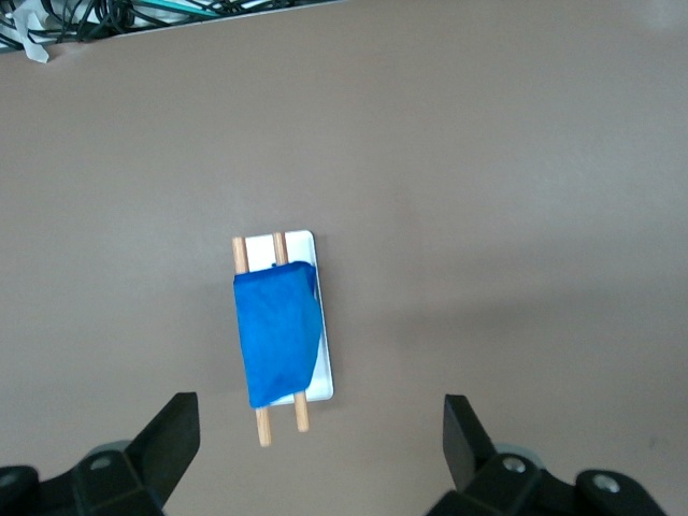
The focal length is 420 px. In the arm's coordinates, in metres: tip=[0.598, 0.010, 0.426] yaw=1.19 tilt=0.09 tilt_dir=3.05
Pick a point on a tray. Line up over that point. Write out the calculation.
Tray: pixel (324, 360)
Spot straight below the gripper: (348, 306)
Error right in the picture ≈ -0.036 m
Error up in the picture ≈ -0.076 m
Picture right, in the arm's axes = (cos(yaw), sin(yaw)) = (cos(1.19), sin(1.19)) = (0.372, 0.928)
Picture up, in the arm's axes = (-sin(yaw), cos(yaw)) = (-0.928, 0.372)
Move = error right × picture right + error up × picture up = -0.036 × (0.372, 0.928) + (-0.076) × (-0.928, 0.372) = (0.057, -0.062) m
Goal = tip + move = (0.598, 0.010) + (0.057, -0.062) = (0.655, -0.052) m
Length of the move = √(0.057² + (-0.062)²) = 0.084 m
Already lined up (within 0.02 m)? 0.084 ≥ 0.02, so no
